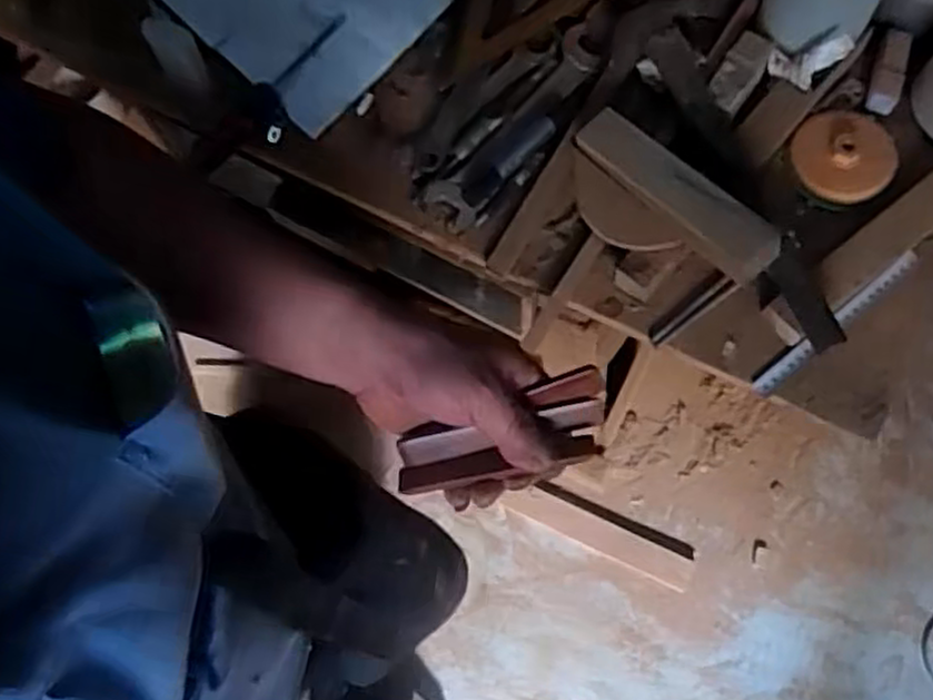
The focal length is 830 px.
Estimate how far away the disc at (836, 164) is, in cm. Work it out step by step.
Edge pixels: (787, 157), (899, 157)
Real size ≈ 10.1 cm
Apparent size = 899 - 787 = 112 px
Distance = focal length * real size / apparent size = 830 * 10.1 / 112 = 74.8 cm
